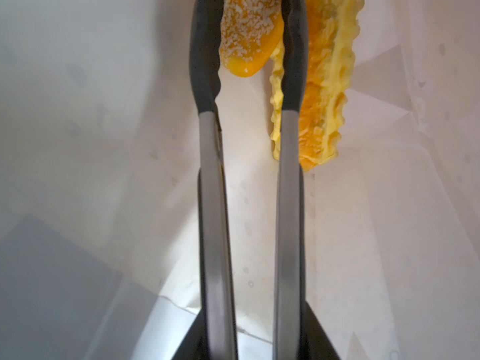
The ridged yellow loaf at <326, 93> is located 151 mm from the end effector's fingertips.
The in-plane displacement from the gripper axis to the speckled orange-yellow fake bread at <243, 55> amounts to 7 mm to the left and 94 mm up.
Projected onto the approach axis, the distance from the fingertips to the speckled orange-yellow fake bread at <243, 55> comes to 123 mm.
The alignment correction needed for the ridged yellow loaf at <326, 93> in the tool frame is 56 mm to the right and 70 mm up.
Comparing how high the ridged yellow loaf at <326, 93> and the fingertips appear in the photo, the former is higher.
